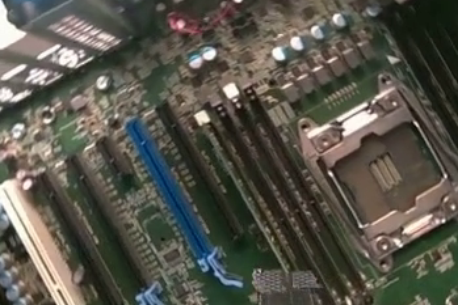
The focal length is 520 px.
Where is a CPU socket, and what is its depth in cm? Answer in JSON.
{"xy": [391, 176], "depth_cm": 30.7}
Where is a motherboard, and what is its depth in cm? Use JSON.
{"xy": [336, 136], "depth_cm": 30.6}
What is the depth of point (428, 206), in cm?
30.1
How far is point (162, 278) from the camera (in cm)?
30.6
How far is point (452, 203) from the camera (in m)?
0.302
